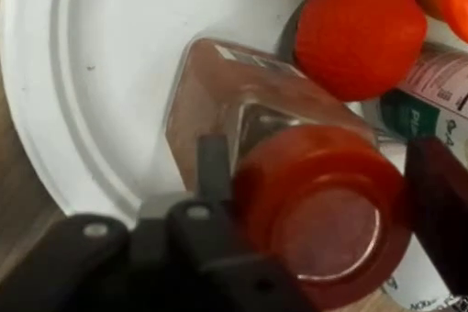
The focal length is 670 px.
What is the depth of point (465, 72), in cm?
22.4
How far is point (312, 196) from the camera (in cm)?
15.2
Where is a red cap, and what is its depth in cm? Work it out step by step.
Location: (318, 184)
Edges: (260, 142), (391, 273)
Size in the image = √((391 − 260)² + (273 − 142)²) = 185 px
True size ≈ 4.4 cm
Depth = focal length × true size ÷ size in the image = 670 × 4.4 ÷ 185 = 15.9 cm
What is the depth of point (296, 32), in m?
0.239
